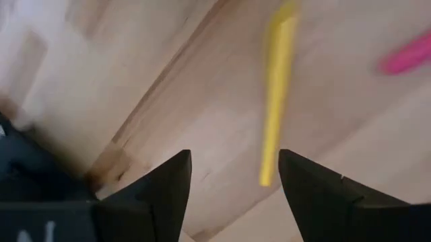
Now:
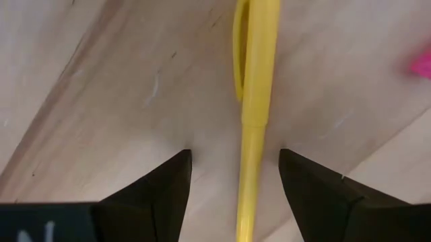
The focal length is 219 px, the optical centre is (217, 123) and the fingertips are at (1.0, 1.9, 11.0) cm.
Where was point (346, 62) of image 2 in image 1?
[338, 62]
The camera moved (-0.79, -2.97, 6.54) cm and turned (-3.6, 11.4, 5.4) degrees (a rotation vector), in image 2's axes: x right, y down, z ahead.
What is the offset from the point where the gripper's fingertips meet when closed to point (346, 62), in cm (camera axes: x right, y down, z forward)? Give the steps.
Same point in image 1: (338, 62)
Lens distortion: small
Corrected for the turn = (338, 62) rotated by (3.6, -11.4, -5.4) degrees = (282, 44)
Shift in x = 282 - 346 = -64 px
Pixels from centre = 282 - 217 = 65 px
Depth = (focal length * move right - pixels from centre * move ahead) / shift = (219 * (-0.79) - 65 * 6.54) / (-64) = (-173.01 - 425.1) / (-64) = -598.11 / (-64) = 9.3 cm
Right of the camera = (x - centre x) * depth / focal length = (346 - 217) * 9.3 / 219 = 5.5 cm
Down from the camera = (y - centre y) * depth / focal length = (62 - 123) * 9.3 / 219 = -2.6 cm
Offset = (right, down, depth) - fingertips = (5.5, -2.6, 9.3) - (1.0, 1.9, 11.0) = (4.5, -4.5, -1.7) cm
Between the fingers? no
